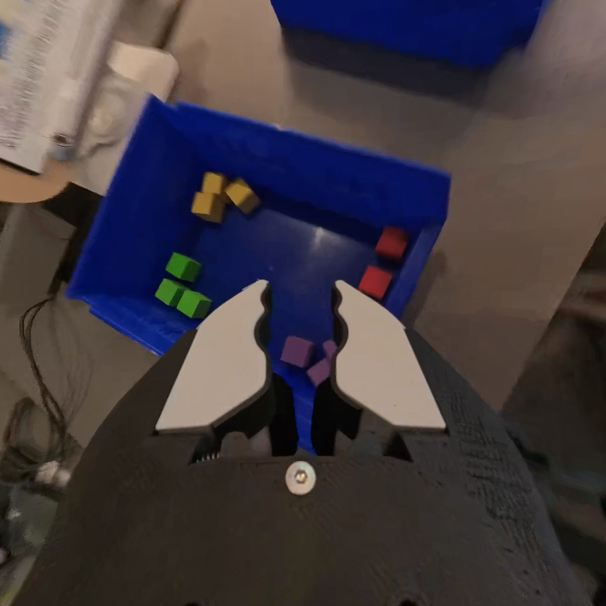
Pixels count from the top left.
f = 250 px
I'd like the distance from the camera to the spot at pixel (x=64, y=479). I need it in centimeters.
Roughly 40.6cm from the viewpoint.
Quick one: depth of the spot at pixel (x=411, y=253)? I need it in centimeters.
About 21.9cm.
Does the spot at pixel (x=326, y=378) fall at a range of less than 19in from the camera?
Yes.
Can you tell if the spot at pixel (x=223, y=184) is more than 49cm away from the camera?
No.
